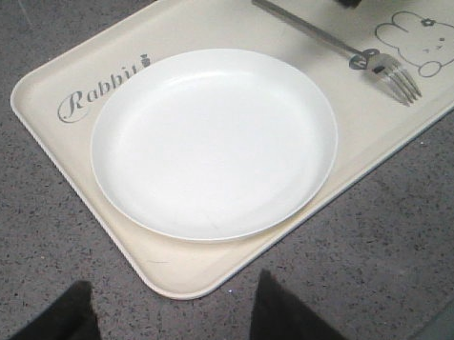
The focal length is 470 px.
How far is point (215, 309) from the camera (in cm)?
29.8
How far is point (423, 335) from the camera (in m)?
0.273
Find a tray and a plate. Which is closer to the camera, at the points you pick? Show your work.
Tray: pixel (58, 99), depth ≈ 41.6 cm
Plate: pixel (215, 142), depth ≈ 36.5 cm
Compare the depths: 36.5 < 41.6
Answer: plate
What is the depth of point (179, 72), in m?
0.399
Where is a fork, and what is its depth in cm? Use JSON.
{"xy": [382, 67], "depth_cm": 37.5}
